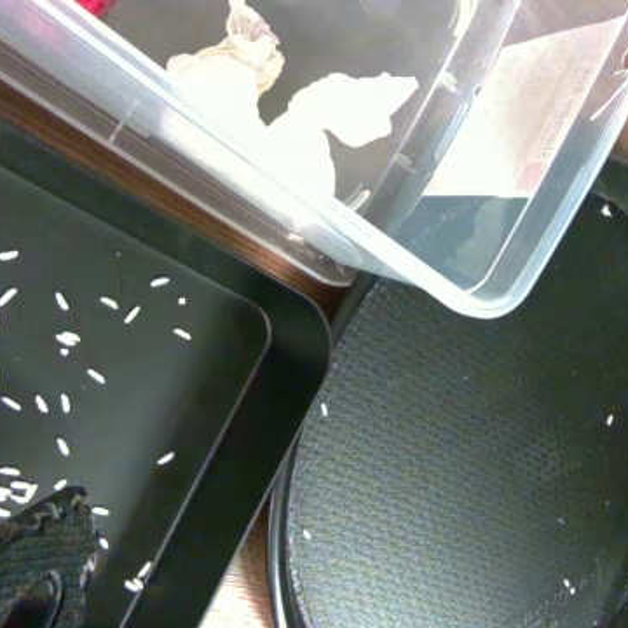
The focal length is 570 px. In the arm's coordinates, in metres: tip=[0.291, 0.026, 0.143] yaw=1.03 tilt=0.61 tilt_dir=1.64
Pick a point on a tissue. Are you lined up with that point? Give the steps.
Tissue: at (321, 121)
Spot straight below the gripper: (181, 358)
Gap right in the image ~ 0.050 m
Gap up in the image ~ 0.093 m
Image right, in the arm's axes = (cos(yaw), sin(yaw)) = (cos(1.03), sin(1.03)) = (0.515, 0.857)
Image up, in the arm's axes = (-sin(yaw), cos(yaw)) = (-0.857, 0.515)
Move = gap right * image right + gap up * image up = 0.050 * (0.515, 0.857) + 0.093 * (-0.857, 0.515) = (-0.054, 0.091) m
Target = tip + move = (0.291, 0.026) + (-0.054, 0.091) = (0.237, 0.117) m
Distance to move = sqrt((-0.054)**2 + 0.091**2) = 0.106 m
Lined up (within 0.02 m)? 0.106 >= 0.02, so no
